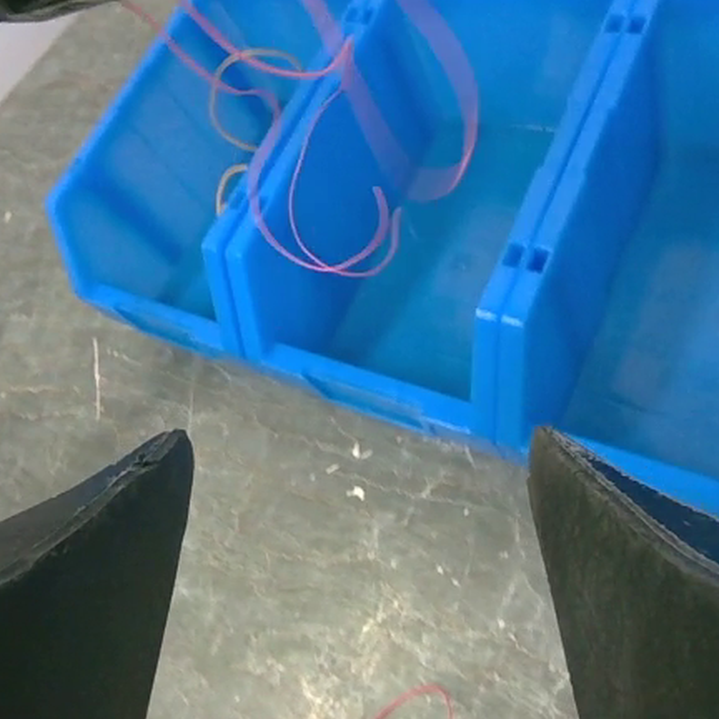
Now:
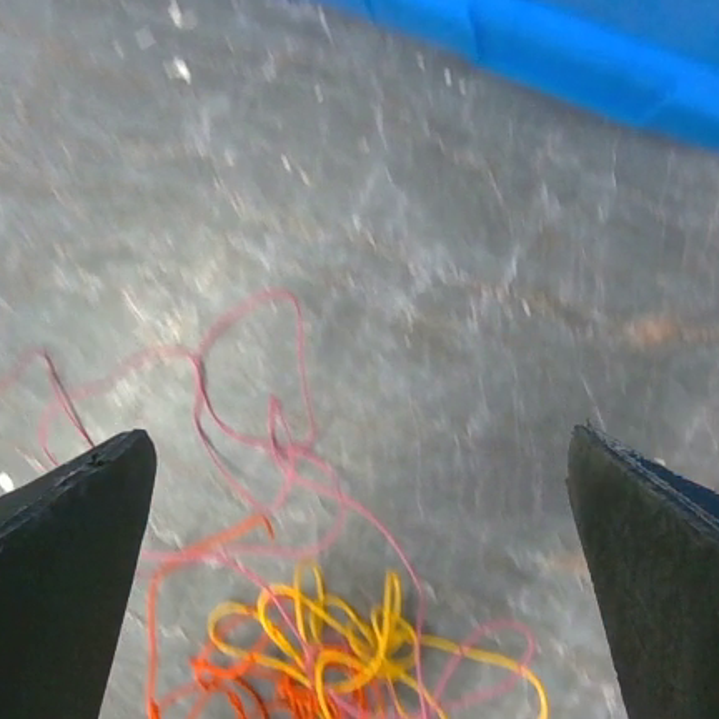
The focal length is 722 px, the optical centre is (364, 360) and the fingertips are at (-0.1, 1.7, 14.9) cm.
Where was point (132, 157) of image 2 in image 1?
[316, 560]
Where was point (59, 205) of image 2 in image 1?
[256, 598]
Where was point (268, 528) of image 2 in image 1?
out of view
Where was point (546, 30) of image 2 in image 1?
[644, 475]
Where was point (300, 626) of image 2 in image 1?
out of view
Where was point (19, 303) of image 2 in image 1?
[216, 684]
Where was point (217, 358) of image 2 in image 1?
out of view
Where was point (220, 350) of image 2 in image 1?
out of view
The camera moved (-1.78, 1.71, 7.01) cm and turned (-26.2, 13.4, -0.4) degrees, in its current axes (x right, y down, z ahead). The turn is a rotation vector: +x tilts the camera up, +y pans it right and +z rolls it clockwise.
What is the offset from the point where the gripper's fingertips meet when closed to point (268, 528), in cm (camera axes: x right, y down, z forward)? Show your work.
Same point in image 1: out of view, so can't triangulate
Depth by eye ~ 31.5 cm
Right of the camera = (x - centre x) * depth / focal length = (268 - 364) * 31.5 / 722 = -4.2 cm
Down from the camera = (y - centre y) * depth / focal length = (528 - 360) * 31.5 / 722 = 7.3 cm
From the fingertips = (right, down, depth) - fingertips = (-4.2, 7.3, 31.5) - (-0.1, 1.7, 14.9) = (-4.1, 5.6, 16.6) cm
If I closed now, would that point be between the fingertips? no
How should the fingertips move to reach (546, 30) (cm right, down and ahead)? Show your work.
Same point in image 1: (644, 475)
Lens distortion: small
Without the rotation = (644, 475) rotated by (26.2, -13.4, 0.4) degrees = (466, 140)
Disparity in y = 140 - 30 = 110 px
Pixels from centre = 140 - 360 = -220 px
Depth = (focal length * move down - pixels from centre * move ahead) / disparity = (722 * 1.71 - (-220) * 7.01) / 110 = (1234.62 - (-1542.2)) / 110 = 2776.82 / 110 = 25.2 cm
Right of the camera = (x - centre x) * depth / focal length = (546 - 364) * 25.2 / 722 = 6.4 cm
Down from the camera = (y - centre y) * depth / focal length = (30 - 360) * 25.2 / 722 = -11.5 cm
From the fingertips = (right, down, depth) - fingertips = (6.4, -11.5, 25.2) - (-0.1, 1.7, 14.9) = (6.5, -13.2, 10.3) cm
If I closed now, would that point be between the fingertips? no
